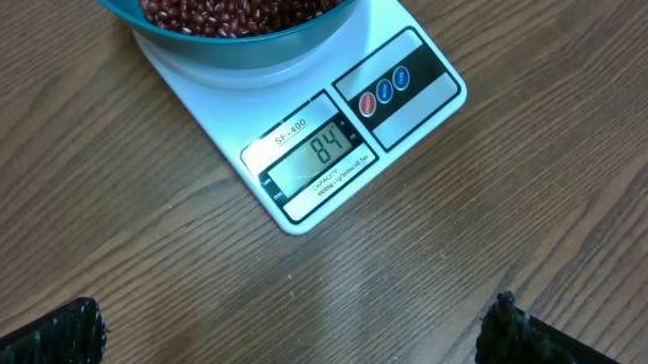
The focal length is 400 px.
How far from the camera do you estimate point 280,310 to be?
24.4 cm

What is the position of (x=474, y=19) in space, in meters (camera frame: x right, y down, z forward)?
(0.108, -0.118, 0.294)

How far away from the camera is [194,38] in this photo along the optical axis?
162 millimetres

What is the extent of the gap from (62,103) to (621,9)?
1.330 ft

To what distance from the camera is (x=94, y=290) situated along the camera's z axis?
0.775ft

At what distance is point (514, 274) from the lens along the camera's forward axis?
0.261m

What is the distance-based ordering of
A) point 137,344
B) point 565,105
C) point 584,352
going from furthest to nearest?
point 565,105, point 137,344, point 584,352

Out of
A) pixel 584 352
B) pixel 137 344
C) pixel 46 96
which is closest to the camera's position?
pixel 584 352

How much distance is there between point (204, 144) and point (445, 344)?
0.649 ft

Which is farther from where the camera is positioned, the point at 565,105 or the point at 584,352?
the point at 565,105

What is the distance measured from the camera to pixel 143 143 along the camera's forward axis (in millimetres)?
256

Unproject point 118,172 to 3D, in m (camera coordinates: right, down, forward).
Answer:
(-0.134, -0.006, 0.251)

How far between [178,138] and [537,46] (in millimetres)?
261

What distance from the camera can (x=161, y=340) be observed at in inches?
9.23

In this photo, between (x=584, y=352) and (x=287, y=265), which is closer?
(x=584, y=352)

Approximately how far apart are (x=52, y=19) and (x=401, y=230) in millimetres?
282

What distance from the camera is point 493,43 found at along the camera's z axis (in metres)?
0.291

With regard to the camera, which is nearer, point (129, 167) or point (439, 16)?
point (129, 167)

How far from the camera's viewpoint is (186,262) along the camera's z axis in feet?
0.801

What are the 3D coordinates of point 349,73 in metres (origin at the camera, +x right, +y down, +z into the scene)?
(0.016, -0.069, 0.253)

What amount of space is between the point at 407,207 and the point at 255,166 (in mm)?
102

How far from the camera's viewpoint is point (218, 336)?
0.780 ft

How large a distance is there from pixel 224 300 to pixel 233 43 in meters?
0.154
